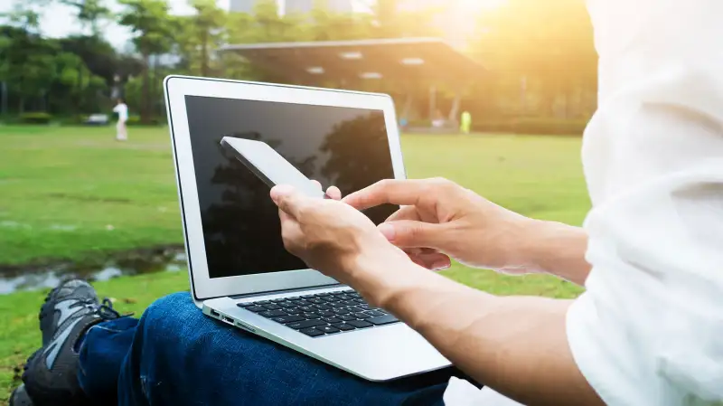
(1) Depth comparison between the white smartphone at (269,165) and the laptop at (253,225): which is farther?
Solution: The laptop is farther.
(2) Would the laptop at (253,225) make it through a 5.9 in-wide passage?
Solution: No.
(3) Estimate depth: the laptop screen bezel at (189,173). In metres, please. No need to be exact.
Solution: Its depth is about 1.06 m.
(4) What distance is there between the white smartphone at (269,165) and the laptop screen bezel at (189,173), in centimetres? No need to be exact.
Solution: About 16 cm, straight-line.
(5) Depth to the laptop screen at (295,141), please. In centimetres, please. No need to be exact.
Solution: It's 113 cm away.
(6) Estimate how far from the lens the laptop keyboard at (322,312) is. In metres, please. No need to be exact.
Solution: It's 1.00 m away.
